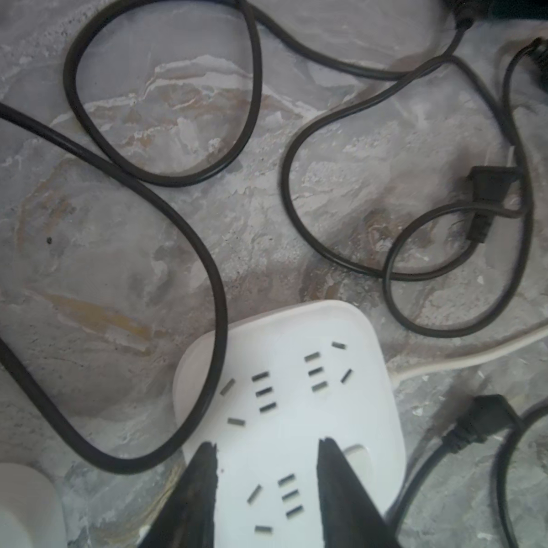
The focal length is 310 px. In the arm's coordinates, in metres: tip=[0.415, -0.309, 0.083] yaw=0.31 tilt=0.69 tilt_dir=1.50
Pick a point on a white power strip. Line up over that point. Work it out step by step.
White power strip: pixel (304, 389)
Where the gripper would land: (245, 426)
Error right in the image: about 0.026 m
Error up in the image: about 0.012 m
Image right, in the arm's axes = (cos(yaw), sin(yaw)) = (cos(0.31), sin(0.31)) = (0.952, 0.305)
Image up, in the arm's axes = (-sin(yaw), cos(yaw)) = (-0.305, 0.952)
Move = error right * image right + error up * image up = 0.026 * (0.952, 0.305) + 0.012 * (-0.305, 0.952) = (0.021, 0.019) m
Target = tip + move = (0.415, -0.309) + (0.021, 0.019) = (0.436, -0.290) m
Distance to move = sqrt(0.021^2 + 0.019^2) = 0.028 m
Lined up to begin with (within 0.02 m)? 0.028 >= 0.02, so no
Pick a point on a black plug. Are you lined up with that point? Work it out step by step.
Black plug: pixel (490, 415)
Where the gripper would land: (245, 426)
Error right in the image: about 0.143 m
Error up in the image: about -0.009 m (measured in the arm's xy plane; from this camera angle, the point appears above the landing spot)
Image right, in the arm's axes = (cos(yaw), sin(yaw)) = (cos(0.31), sin(0.31)) = (0.952, 0.305)
Image up, in the arm's axes = (-sin(yaw), cos(yaw)) = (-0.305, 0.952)
Move = error right * image right + error up * image up = 0.143 * (0.952, 0.305) + (-0.009) * (-0.305, 0.952) = (0.139, 0.035) m
Target = tip + move = (0.415, -0.309) + (0.139, 0.035) = (0.554, -0.274) m
Distance to move = sqrt(0.139^2 + 0.035^2) = 0.143 m
Lined up (within 0.02 m)? 0.143 >= 0.02, so no
